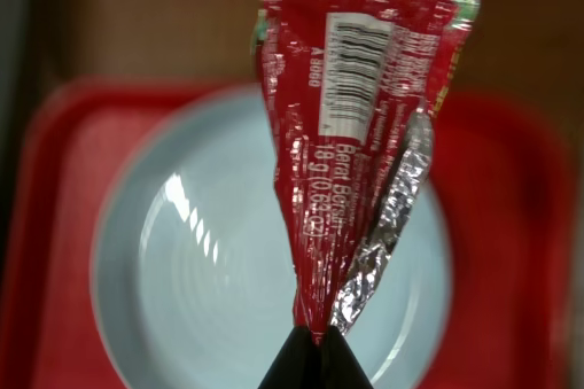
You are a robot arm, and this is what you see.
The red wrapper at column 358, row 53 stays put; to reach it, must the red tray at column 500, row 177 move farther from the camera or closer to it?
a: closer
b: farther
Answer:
a
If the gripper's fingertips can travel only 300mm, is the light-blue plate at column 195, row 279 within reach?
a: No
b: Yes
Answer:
b
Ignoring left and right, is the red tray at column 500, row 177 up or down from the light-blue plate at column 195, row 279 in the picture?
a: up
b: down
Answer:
a
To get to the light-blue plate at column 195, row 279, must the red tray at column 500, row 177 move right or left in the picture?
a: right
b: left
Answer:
b
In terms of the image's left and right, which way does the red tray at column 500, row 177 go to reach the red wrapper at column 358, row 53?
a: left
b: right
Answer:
a
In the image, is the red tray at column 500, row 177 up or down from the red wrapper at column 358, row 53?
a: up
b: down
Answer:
b
